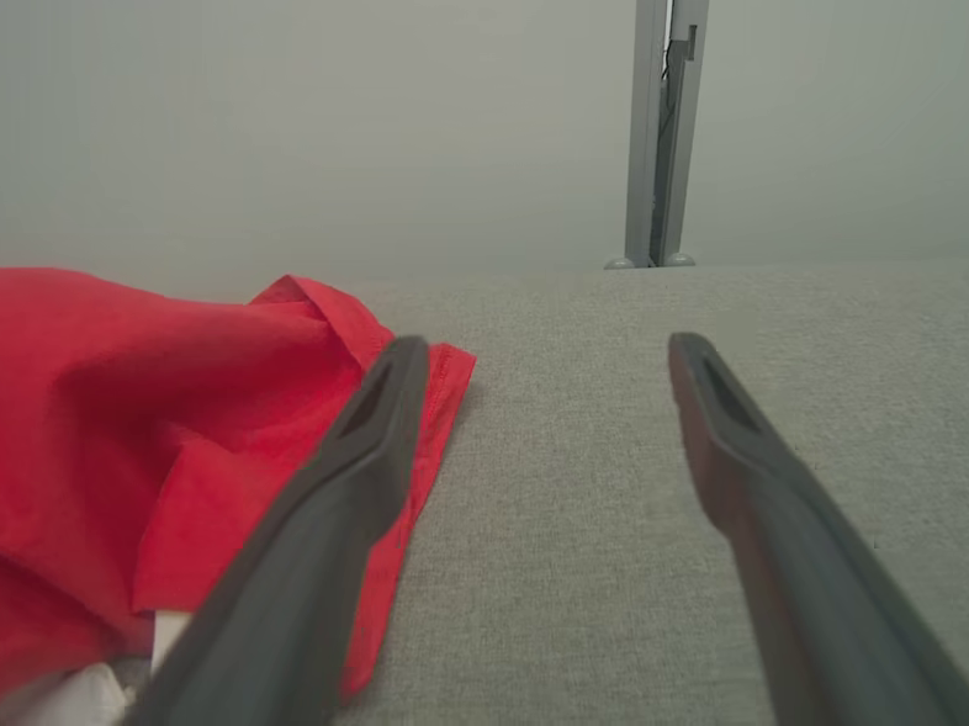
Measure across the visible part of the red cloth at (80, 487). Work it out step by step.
Physical size ≈ 11.7 cm
Endpoints: (80, 275), (80, 666)
Size in pixels = 666 - 275 = 391 px
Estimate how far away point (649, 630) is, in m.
0.195
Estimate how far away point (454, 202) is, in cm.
70.3
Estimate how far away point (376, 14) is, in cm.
59.9
